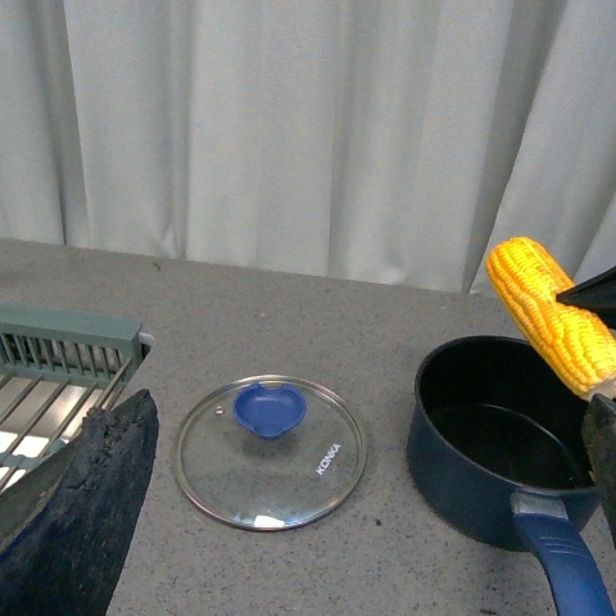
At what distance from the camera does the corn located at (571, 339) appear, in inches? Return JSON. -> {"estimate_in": 11.8}
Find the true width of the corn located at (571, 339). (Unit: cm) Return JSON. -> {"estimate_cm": 3.3}
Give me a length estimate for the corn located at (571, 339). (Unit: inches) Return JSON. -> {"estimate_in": 4.9}
